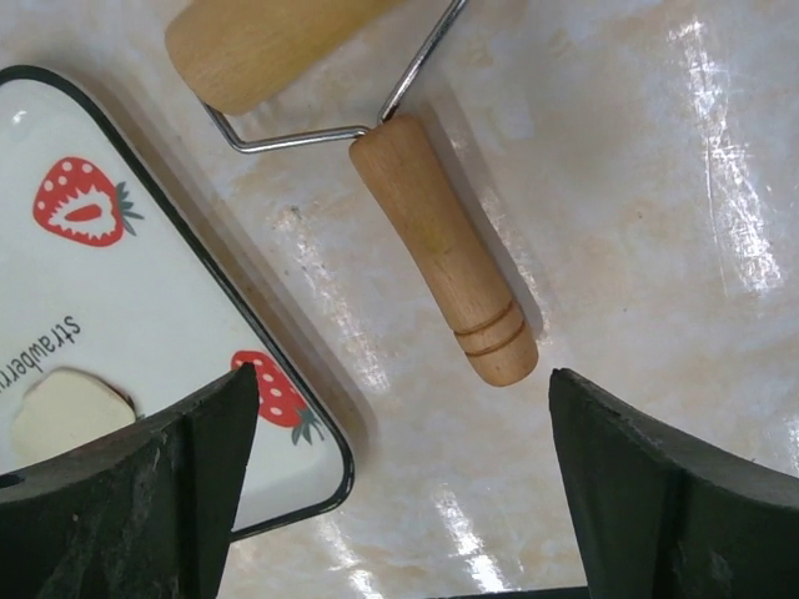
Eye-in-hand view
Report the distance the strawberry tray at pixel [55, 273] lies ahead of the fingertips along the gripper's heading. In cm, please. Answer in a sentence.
The approach-axis offset between the TCP and the strawberry tray at pixel [55, 273] is 12.6 centimeters.
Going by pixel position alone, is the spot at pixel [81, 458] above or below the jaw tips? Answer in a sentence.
The spot at pixel [81, 458] appears below the jaw tips in the photo.
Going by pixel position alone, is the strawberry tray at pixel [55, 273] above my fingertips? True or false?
True.
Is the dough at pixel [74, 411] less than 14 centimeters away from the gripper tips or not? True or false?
false
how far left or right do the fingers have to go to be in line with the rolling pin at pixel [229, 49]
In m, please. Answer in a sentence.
Seen from the wrist camera, the rolling pin at pixel [229, 49] is offset from the fingertips by 0.062 meters to the left.
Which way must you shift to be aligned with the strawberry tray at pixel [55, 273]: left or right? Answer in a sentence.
In this image, the strawberry tray at pixel [55, 273] sits on the gripper's left.
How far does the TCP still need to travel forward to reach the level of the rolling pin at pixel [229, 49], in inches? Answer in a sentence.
To be level with the rolling pin at pixel [229, 49], the gripper must still advance 4.3 inches.
